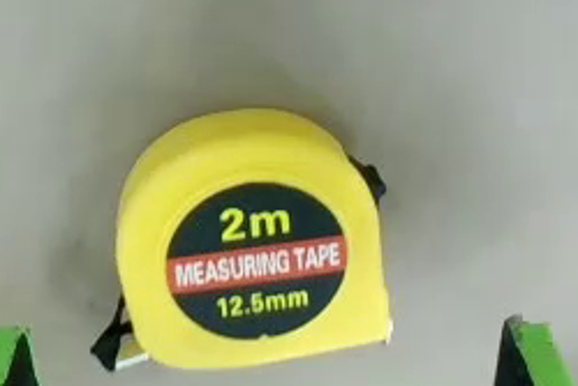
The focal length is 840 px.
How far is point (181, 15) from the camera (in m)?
0.181
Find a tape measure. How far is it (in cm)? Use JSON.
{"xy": [248, 218], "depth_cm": 17.4}
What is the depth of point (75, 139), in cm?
18.7
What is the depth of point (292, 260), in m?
0.178
